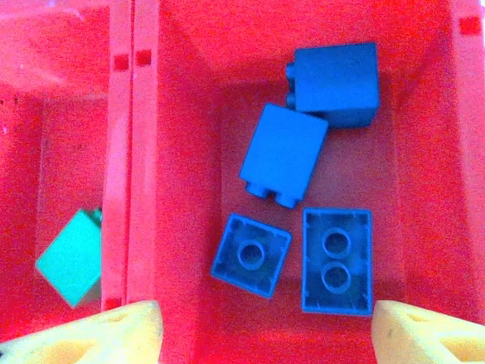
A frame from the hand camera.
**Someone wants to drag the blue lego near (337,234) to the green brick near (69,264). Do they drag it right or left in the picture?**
Left.

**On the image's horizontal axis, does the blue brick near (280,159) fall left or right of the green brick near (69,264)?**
Right.

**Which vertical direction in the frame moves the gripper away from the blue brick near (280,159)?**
Down.

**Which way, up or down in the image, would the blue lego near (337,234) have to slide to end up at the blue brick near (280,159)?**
Up.

